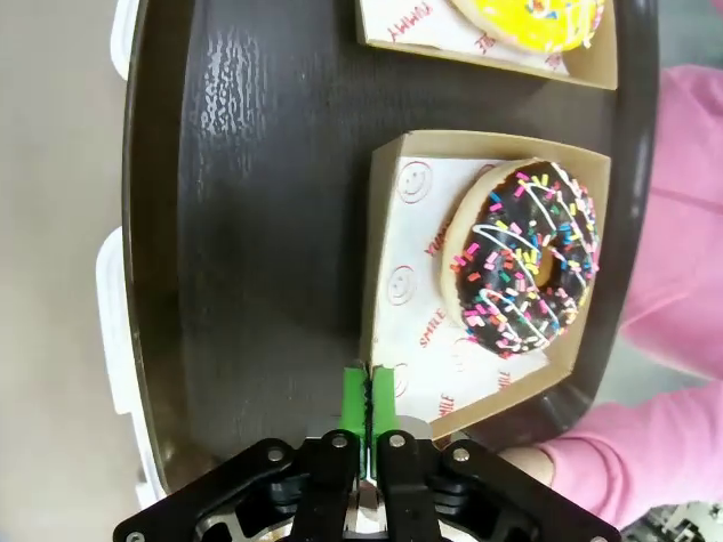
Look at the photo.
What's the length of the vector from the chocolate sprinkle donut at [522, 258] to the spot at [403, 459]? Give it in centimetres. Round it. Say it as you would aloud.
Ten centimetres

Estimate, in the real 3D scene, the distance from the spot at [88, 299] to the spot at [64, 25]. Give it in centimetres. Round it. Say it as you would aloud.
Twenty-five centimetres

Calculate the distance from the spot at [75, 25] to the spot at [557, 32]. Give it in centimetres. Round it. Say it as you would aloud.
Thirty-six centimetres

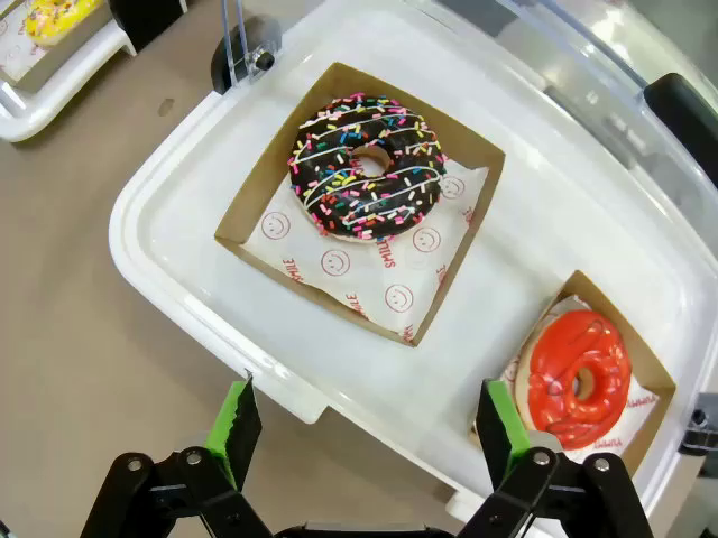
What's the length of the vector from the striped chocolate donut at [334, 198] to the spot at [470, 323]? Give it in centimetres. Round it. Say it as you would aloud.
Twelve centimetres

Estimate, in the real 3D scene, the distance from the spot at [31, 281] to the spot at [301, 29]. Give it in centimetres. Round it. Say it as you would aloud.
Twenty-seven centimetres

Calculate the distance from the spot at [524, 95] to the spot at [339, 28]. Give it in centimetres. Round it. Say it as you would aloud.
Sixteen centimetres

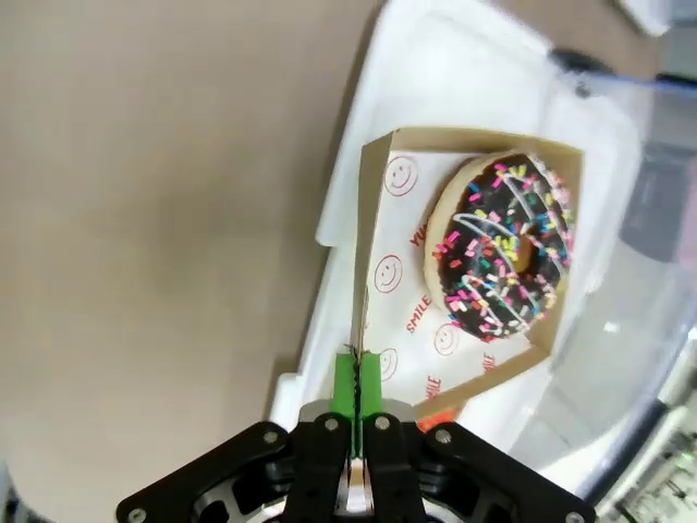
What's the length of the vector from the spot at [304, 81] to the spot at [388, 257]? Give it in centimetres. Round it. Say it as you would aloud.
Thirteen centimetres

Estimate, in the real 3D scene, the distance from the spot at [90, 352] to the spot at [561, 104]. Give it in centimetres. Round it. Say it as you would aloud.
Forty-two centimetres

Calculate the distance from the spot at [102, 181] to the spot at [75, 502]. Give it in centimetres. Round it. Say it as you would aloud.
Thirty-three centimetres

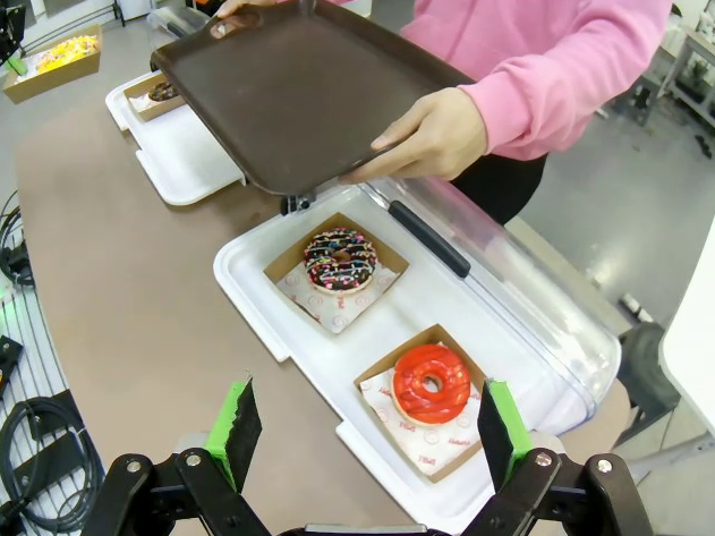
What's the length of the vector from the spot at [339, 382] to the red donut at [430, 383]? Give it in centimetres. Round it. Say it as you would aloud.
Ten centimetres

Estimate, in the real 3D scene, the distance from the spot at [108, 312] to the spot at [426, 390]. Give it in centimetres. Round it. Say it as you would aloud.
Forty-three centimetres

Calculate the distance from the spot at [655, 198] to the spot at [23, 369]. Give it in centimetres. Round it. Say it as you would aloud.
Three hundred eight centimetres

